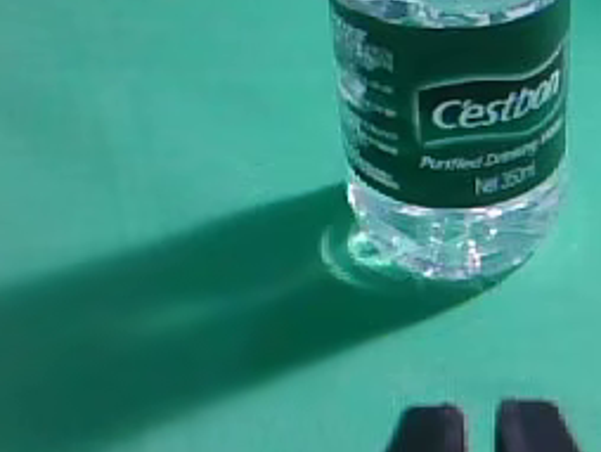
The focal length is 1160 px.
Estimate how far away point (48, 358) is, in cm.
30.3
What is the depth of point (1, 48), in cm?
42.0
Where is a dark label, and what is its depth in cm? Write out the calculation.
Position in the image: (450, 107)
Endpoints: (344, 104), (564, 98)
Span in the image = sqrt((564 - 344)**2 + (104 - 98)**2) = 220 px
Real span ~ 5.6 cm
Depth = focal length * real span / span in the image = 1160 * 5.6 / 220 = 29.5 cm
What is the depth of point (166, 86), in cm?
40.0
